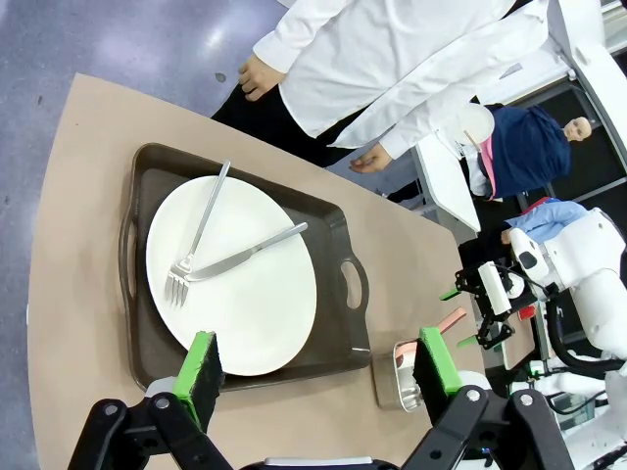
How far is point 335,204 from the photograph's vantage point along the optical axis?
2.250 ft

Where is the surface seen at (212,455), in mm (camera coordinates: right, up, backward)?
(-25, -53, -74)

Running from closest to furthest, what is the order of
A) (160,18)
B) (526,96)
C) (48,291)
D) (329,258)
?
(48,291)
(329,258)
(160,18)
(526,96)

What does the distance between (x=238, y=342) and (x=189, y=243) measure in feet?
0.427

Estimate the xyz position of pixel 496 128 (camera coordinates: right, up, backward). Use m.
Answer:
(1.219, 0.744, -2.075)

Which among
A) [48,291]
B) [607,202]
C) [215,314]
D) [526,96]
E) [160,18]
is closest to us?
[48,291]

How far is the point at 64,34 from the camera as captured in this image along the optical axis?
1145 mm

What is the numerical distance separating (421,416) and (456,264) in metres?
0.579

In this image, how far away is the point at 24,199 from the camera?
91.9cm

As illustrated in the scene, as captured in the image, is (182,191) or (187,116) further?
(187,116)

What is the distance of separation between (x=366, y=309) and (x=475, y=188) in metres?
1.945

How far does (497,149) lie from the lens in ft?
6.775

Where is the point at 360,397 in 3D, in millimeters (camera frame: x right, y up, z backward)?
(78, -260, -548)

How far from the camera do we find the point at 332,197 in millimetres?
685

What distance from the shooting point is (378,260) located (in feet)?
2.413

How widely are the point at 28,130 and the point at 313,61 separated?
1.099 meters

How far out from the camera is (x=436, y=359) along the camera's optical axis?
0.115m

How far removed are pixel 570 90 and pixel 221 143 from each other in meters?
4.581

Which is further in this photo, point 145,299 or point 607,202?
point 607,202

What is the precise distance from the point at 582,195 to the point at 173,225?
4378mm

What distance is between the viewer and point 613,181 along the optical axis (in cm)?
296.8

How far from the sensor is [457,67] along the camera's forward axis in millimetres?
608

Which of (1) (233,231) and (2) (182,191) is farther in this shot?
(1) (233,231)
